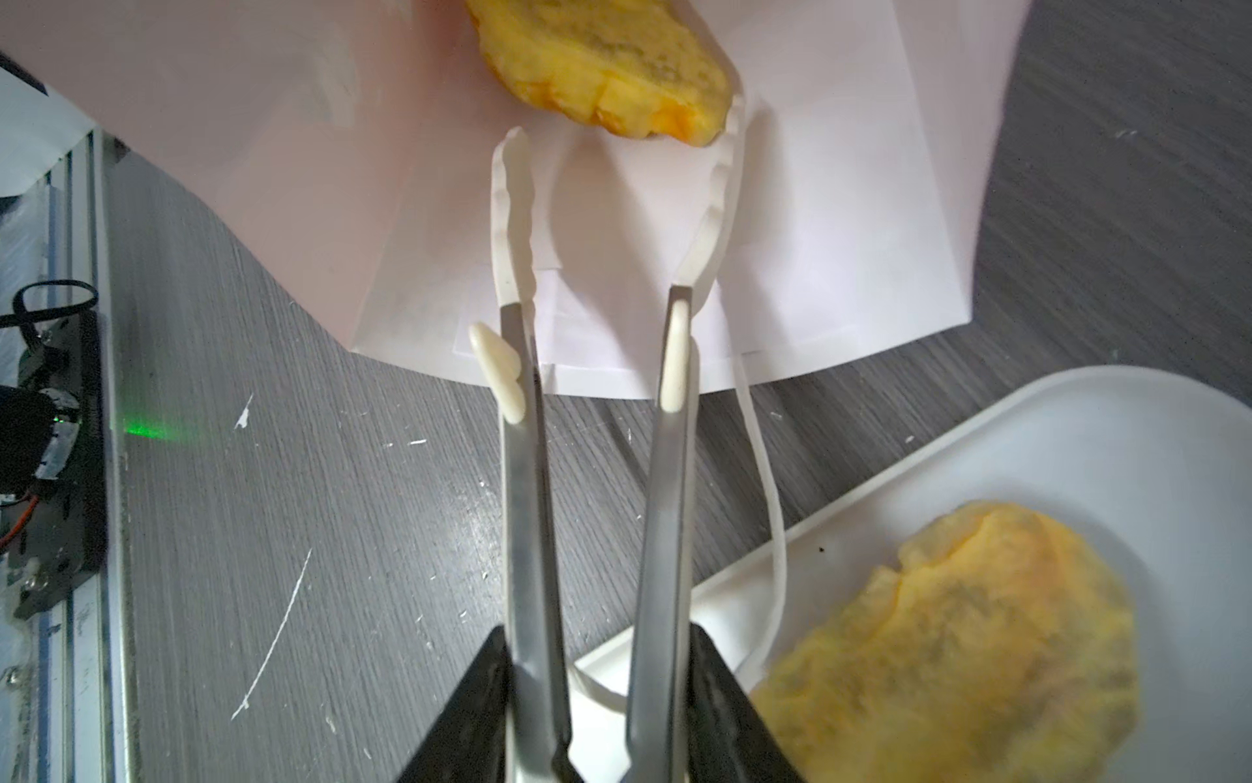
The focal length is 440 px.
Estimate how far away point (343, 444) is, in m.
0.23
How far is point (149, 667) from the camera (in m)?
0.23
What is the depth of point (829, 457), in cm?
15.4
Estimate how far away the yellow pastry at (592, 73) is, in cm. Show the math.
Real size: about 8.8 cm
Endpoints: (495, 73), (724, 73)
Size in the image = 724 - 495 = 229 px
Depth = focal length * real size / size in the image = 440 * 8.8 / 229 = 16.9 cm
